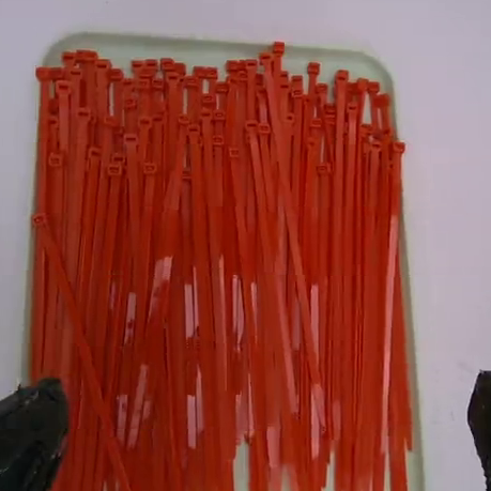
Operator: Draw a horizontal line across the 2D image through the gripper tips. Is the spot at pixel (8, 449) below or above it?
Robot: below
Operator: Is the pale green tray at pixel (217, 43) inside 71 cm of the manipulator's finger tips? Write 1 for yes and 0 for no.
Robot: 1
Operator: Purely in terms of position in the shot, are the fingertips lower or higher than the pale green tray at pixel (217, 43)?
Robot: lower
